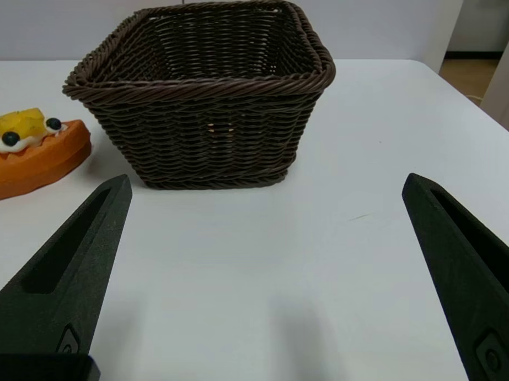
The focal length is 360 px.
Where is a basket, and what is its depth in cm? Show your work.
Location: (199, 86)
Endpoints: (80, 100), (323, 91)
Apparent span = sqrt((323 - 80)^2 + (100 - 91)^2) = 243 px
True span ≈ 16.7 cm
Distance from the camera = focal length * true span / apparent span = 360 * 16.7 / 243 = 24.7 cm
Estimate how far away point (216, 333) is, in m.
0.211
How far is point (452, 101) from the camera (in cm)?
47.6
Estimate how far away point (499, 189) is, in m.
0.322
